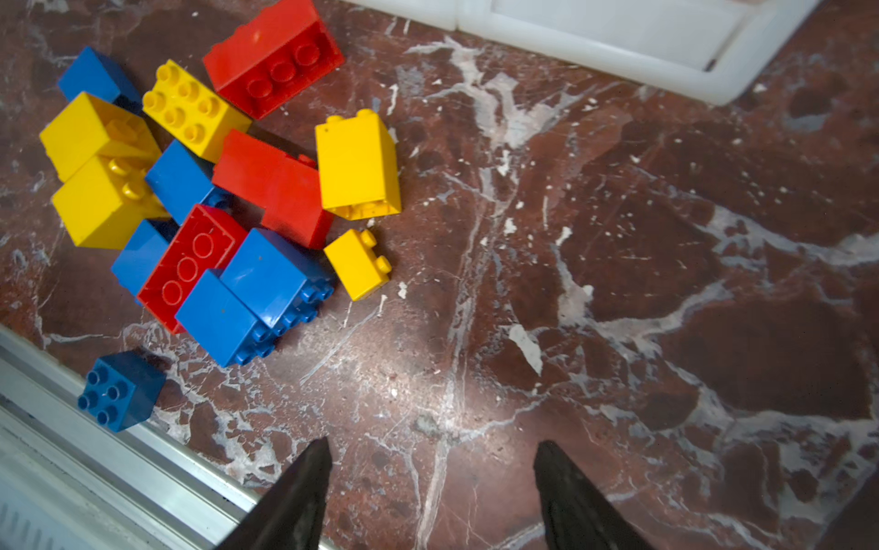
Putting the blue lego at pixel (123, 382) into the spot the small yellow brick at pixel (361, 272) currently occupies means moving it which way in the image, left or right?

right

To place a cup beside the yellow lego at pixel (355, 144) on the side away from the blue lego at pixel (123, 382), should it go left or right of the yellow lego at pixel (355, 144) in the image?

right

